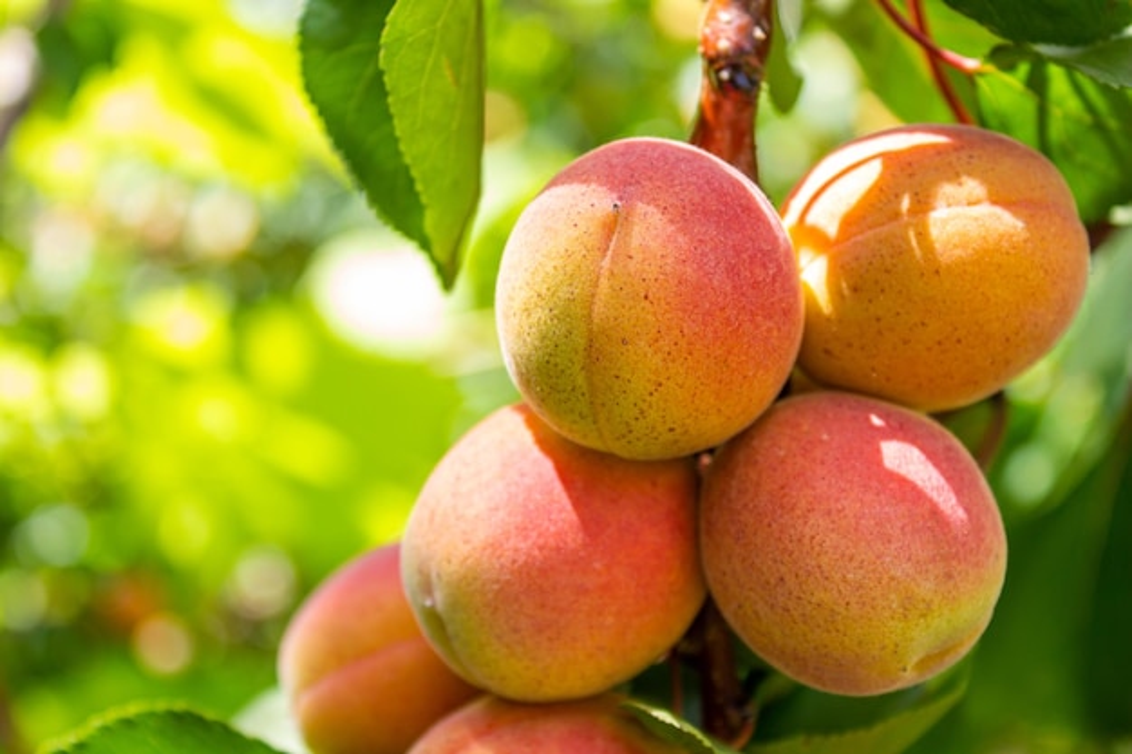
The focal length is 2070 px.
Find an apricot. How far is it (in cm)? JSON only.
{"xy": [648, 301], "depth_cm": 31.3}
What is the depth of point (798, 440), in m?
0.335
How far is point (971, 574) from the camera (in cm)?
32.6
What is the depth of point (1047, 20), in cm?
34.5
